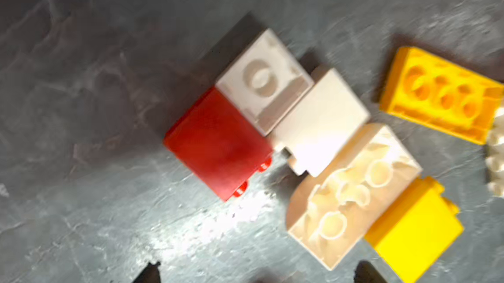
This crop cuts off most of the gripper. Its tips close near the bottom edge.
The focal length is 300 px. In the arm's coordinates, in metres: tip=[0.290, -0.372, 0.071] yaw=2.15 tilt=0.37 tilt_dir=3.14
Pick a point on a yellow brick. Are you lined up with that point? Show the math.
Yellow brick: at (436, 94)
Spot straight below the gripper: (230, 198)
Offset right in the picture: about 0.104 m
Offset up in the picture: about 0.048 m
Picture right, in the arm's axes = (cos(yaw), sin(yaw)) = (cos(2.15), sin(2.15)) = (-0.547, 0.837)
Picture up, in the arm's axes = (-sin(yaw), cos(yaw)) = (-0.837, -0.547)
Move = offset right * picture right + offset up * picture up = 0.104 * (-0.547, 0.837) + 0.048 * (-0.837, -0.547) = (-0.097, 0.061) m
New position = tip + move = (0.290, -0.372) + (-0.097, 0.061) = (0.193, -0.311) m
Length of the move = sqrt((-0.097)^2 + 0.061^2) = 0.115 m
Lined up (within 0.02 m)? 0.115 >= 0.02, so no
